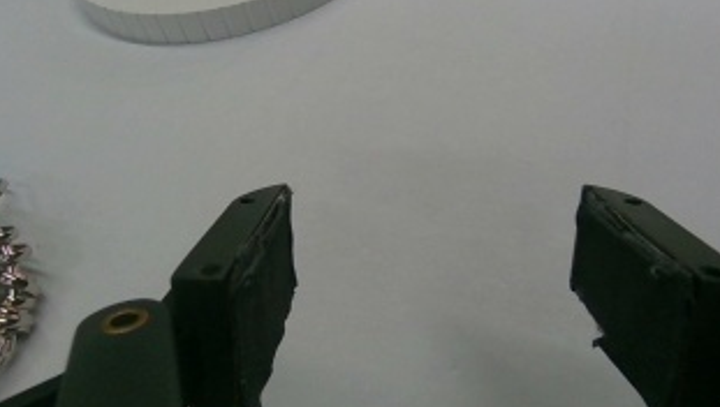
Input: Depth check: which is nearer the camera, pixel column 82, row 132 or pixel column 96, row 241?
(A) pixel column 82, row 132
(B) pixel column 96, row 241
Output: B
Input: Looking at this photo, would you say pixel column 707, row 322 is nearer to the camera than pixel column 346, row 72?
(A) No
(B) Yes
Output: B
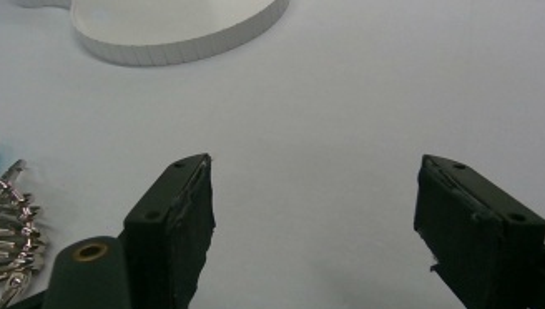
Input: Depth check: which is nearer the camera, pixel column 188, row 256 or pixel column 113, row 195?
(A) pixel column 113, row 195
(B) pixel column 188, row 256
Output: B
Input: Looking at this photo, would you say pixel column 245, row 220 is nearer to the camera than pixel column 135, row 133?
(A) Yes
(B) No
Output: A
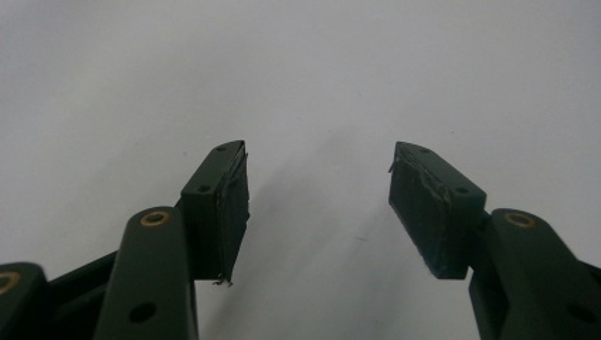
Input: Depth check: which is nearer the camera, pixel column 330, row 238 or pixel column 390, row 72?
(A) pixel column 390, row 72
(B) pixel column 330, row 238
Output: B
